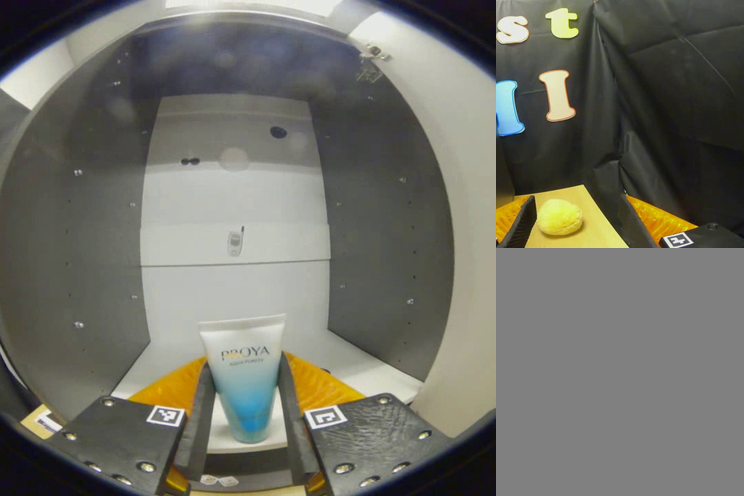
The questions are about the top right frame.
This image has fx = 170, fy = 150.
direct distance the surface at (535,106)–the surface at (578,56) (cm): 41.7
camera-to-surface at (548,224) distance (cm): 41.1
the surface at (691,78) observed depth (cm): 50.0
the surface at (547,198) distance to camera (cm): 66.4
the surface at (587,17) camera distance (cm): 89.5
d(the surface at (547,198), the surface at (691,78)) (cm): 81.9
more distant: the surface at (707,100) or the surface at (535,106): surface at (535,106)
